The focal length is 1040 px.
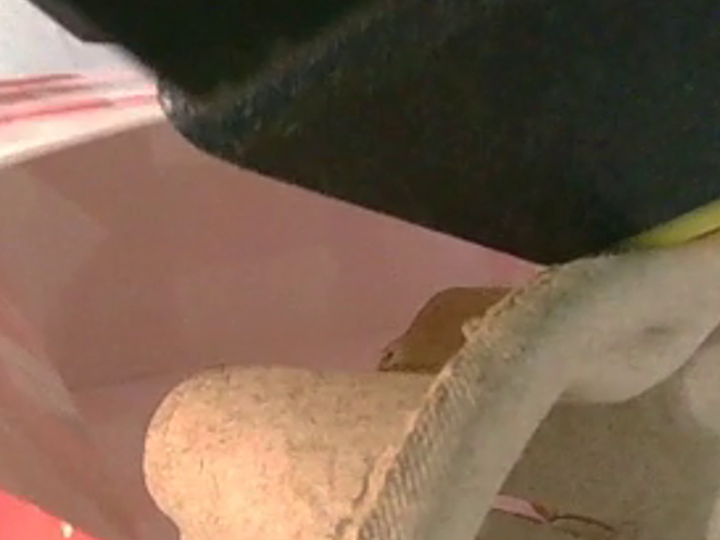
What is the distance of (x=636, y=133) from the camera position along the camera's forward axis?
0.071m

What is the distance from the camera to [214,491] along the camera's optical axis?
0.088 meters

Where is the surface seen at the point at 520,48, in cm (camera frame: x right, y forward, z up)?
(0.9, 6.1, 1.3)

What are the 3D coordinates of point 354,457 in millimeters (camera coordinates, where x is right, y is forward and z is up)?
(0, 77, -14)

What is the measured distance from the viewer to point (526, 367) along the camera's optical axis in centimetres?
7.0

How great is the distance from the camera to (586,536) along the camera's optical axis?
4.64 inches

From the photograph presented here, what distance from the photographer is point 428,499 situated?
2.60 inches

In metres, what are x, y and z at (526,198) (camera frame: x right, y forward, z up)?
(0.012, 0.076, 0.005)

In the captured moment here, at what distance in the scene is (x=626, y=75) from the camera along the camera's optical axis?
6.5 centimetres

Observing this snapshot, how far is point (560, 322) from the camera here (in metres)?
0.074

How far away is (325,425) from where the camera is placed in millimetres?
82

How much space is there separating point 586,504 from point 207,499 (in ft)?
0.157

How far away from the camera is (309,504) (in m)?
0.077
